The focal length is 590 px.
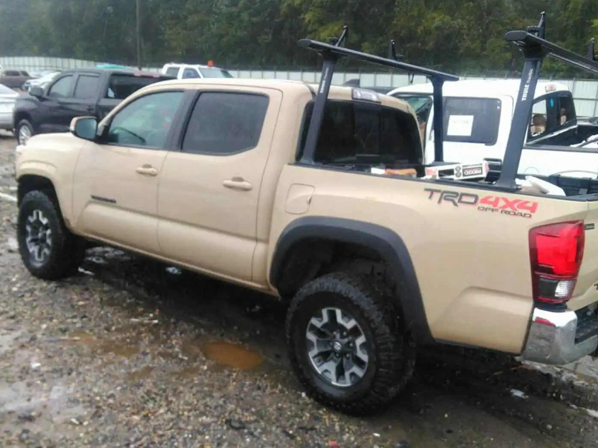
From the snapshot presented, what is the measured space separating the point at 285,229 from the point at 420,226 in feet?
2.96

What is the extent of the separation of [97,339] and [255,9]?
135ft

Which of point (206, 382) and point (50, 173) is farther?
point (50, 173)

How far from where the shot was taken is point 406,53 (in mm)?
35389

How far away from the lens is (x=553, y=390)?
384 centimetres

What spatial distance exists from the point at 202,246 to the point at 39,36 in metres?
78.1

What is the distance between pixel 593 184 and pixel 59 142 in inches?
172

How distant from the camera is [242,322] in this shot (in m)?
4.78

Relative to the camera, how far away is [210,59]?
46.8m

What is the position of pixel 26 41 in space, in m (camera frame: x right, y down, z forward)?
(-35.38, -23.76, 79.81)

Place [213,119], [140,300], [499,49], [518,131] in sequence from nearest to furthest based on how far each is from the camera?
1. [518,131]
2. [213,119]
3. [140,300]
4. [499,49]

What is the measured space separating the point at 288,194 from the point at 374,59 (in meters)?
1.07

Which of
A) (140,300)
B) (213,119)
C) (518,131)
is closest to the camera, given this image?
(518,131)

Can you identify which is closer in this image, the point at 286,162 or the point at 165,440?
the point at 165,440

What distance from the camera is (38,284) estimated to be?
541 centimetres

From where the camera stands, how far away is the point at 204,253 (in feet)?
13.4

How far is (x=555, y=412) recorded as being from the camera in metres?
3.55

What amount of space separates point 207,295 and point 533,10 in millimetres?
36331

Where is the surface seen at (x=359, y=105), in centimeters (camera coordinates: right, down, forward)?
(43, -84, 417)

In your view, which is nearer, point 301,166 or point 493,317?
point 493,317

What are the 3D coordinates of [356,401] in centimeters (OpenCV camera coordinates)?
(32, 101, 329)

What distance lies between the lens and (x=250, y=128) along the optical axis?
3.89 m

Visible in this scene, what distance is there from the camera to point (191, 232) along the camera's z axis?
416cm
